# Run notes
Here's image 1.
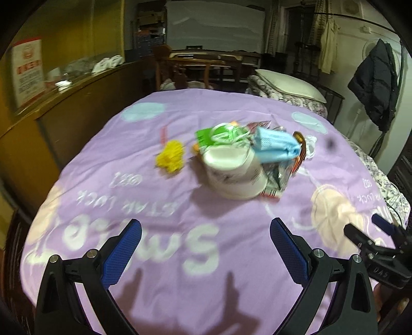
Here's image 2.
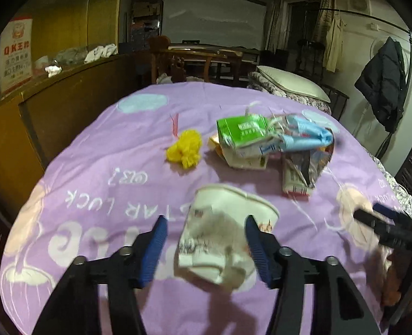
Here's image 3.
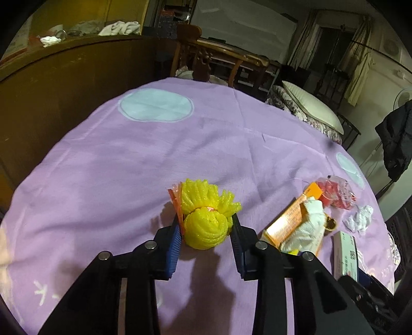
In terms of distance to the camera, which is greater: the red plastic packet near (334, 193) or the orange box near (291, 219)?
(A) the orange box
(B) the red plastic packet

B

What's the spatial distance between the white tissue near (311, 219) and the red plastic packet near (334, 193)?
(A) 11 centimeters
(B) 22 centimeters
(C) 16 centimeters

A

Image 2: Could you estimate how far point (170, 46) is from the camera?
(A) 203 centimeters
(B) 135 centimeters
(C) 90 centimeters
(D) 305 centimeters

B

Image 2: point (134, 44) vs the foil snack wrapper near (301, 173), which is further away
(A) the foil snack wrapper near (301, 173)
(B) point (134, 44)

B

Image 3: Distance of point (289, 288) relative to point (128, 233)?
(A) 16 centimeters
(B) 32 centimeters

A

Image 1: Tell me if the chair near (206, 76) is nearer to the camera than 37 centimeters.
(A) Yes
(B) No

B

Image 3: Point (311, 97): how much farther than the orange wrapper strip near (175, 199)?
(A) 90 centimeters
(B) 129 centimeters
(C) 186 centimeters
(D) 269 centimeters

A

